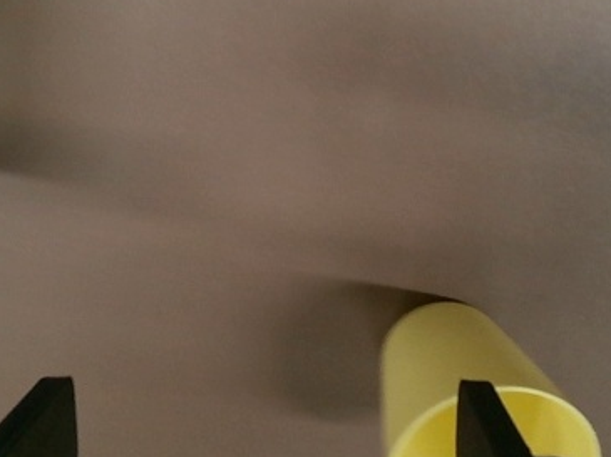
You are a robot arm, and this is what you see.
Question: Sideways distance, fingertips to the small yellow plastic cup (centimeters)? Roughly is fine. Positive means left.
Answer: -7

Question: Need depth of the small yellow plastic cup from the camera. Give it in centimeters. Roughly is fine.
Answer: 27

